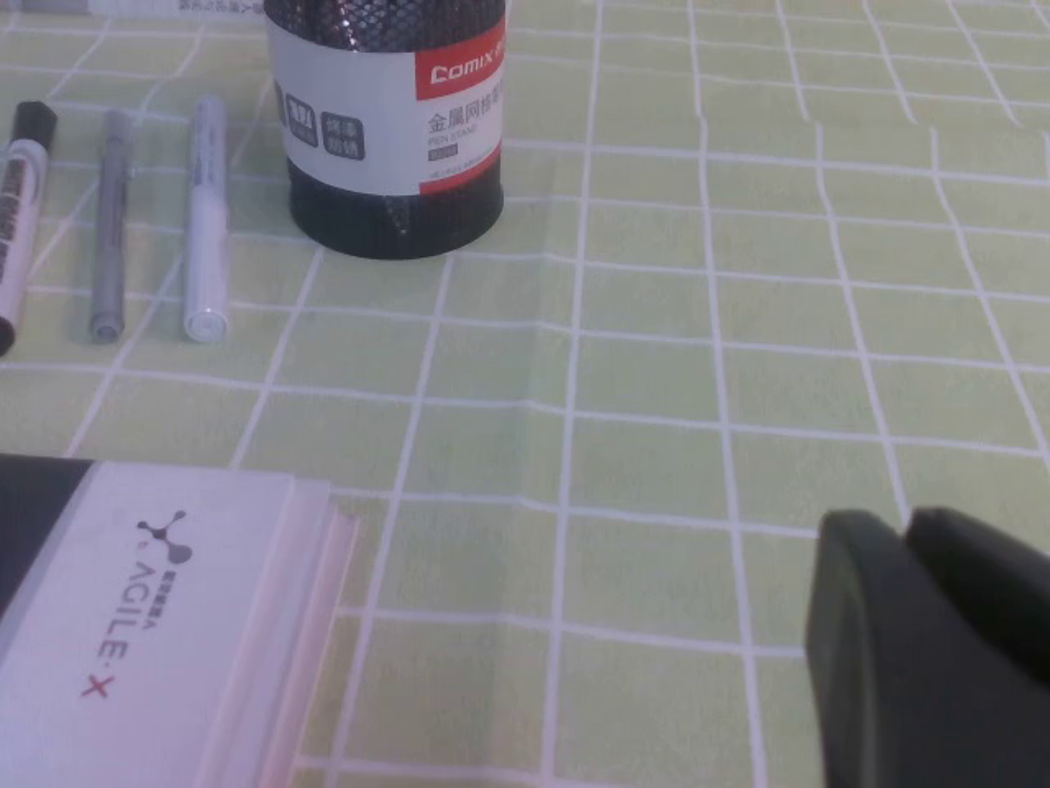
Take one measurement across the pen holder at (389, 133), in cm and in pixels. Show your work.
True size ≈ 7.7 cm
Edge pixels: (283, 130), (502, 130)
Size in pixels = 502 - 283 = 219 px
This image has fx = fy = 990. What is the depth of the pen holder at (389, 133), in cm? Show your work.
Distance = focal length · true size / size in pixels = 990 · 7.7 / 219 = 34.8 cm
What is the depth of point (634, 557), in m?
0.266
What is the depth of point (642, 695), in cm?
23.7
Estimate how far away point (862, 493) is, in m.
0.285
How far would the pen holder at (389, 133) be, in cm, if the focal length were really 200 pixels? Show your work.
Distance = focal length · true size / size in pixels = 200 · 7.7 / 219 = 7.0 cm
